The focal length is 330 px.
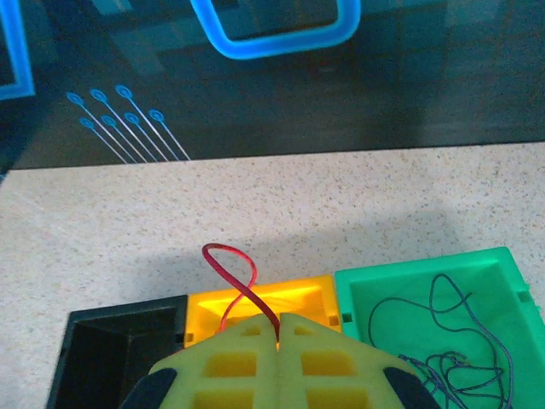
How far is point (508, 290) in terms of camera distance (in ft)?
0.709

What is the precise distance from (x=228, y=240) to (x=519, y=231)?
28.8cm

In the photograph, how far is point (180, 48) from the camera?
1.018 feet

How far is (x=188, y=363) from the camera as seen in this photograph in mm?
65

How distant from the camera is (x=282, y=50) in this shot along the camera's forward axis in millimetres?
296

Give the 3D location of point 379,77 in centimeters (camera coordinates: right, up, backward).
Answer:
(9.7, 11.9, -30.3)

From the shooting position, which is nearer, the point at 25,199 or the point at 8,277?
the point at 8,277

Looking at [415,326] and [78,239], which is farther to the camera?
[78,239]

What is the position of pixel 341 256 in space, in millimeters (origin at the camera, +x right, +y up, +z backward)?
(68, -49, -338)

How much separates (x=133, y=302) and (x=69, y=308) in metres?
0.091

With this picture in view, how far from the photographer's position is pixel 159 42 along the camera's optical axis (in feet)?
1.008

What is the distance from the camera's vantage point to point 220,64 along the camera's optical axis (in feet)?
1.047

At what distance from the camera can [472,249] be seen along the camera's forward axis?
305 millimetres

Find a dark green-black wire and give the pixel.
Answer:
[450, 327]

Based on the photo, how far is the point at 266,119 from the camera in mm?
373

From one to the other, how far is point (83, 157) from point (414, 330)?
50.4 centimetres

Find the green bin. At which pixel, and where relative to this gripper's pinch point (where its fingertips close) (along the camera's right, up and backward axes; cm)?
(427, 271), offset (10.6, -1.0, -14.0)

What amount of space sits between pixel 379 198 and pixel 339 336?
0.986ft

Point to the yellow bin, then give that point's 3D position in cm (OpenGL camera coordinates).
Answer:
(305, 300), at (2.5, -7.5, -27.0)

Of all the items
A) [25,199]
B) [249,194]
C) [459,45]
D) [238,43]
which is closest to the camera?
[459,45]
